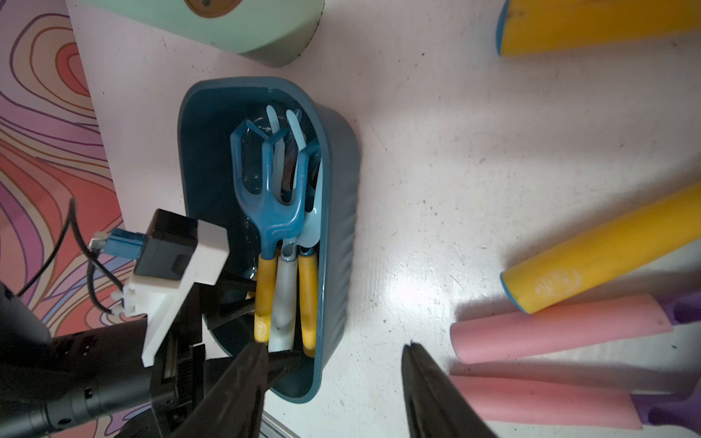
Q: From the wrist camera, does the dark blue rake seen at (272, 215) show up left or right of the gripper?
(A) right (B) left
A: B
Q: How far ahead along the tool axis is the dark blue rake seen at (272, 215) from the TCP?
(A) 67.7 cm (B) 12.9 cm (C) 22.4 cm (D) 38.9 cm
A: B
